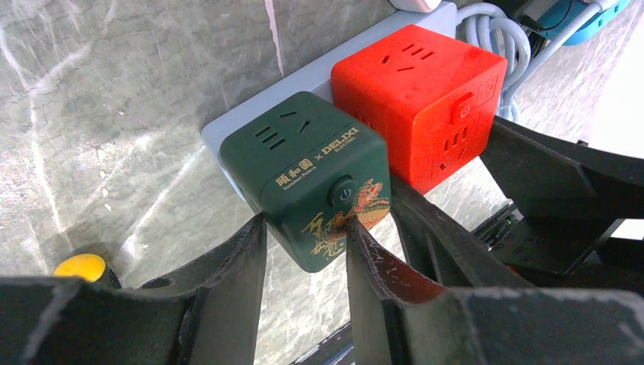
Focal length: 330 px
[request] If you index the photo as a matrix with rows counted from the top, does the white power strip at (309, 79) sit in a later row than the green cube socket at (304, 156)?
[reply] no
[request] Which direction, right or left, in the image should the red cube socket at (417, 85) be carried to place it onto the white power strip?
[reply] left
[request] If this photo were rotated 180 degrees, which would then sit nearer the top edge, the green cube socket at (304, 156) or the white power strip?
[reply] the green cube socket
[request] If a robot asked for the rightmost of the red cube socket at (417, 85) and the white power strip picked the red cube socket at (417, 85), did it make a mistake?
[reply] no
